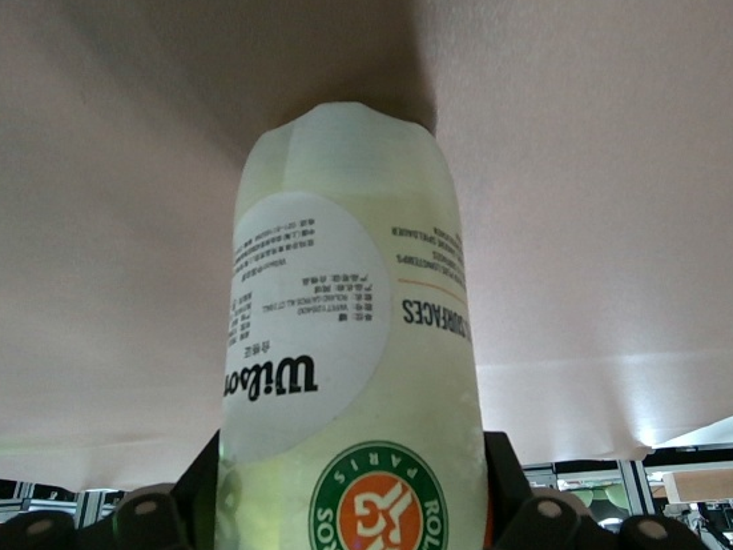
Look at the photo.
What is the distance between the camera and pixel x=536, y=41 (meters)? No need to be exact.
0.14 meters.
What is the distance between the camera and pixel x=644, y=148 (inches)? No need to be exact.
7 inches.
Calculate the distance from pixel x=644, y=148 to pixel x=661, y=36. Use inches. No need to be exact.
2 inches.
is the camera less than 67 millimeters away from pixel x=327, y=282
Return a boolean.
False
